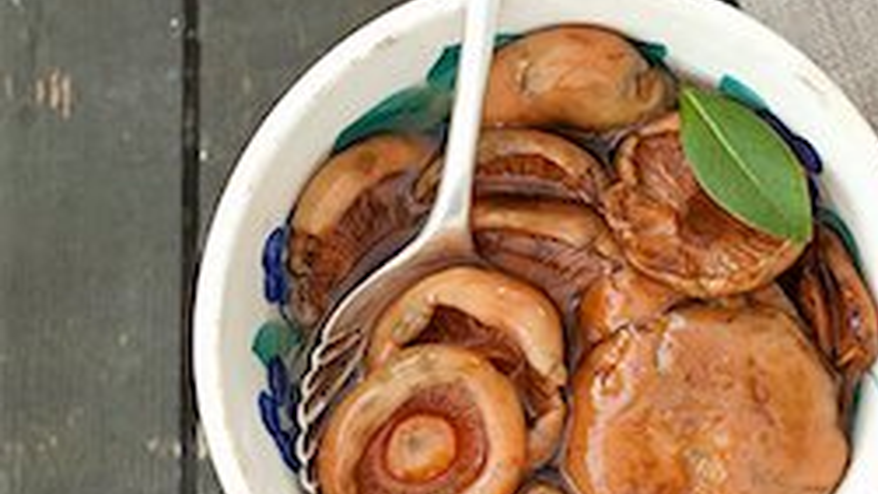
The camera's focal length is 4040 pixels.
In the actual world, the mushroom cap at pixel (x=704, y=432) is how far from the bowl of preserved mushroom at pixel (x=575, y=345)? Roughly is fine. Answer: About 37 millimetres, straight-line.
